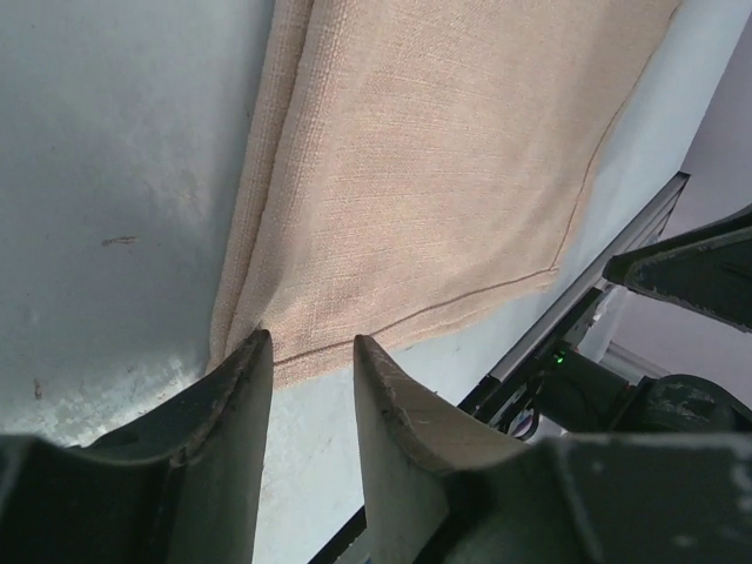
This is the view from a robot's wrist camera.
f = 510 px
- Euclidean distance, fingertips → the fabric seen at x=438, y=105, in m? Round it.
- 0.08 meters in a straight line.
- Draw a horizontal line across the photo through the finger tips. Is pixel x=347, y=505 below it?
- Yes.
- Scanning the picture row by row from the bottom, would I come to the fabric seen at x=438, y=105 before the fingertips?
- No.
